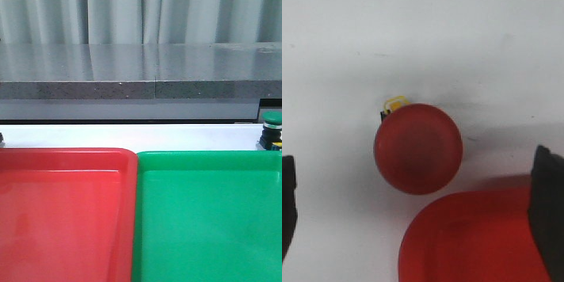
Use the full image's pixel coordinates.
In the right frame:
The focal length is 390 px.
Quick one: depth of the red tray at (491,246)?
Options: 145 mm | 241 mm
241 mm

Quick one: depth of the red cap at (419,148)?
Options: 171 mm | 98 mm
171 mm

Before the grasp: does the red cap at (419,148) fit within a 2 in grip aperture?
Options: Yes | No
Yes

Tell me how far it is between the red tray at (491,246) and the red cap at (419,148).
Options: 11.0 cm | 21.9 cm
11.0 cm

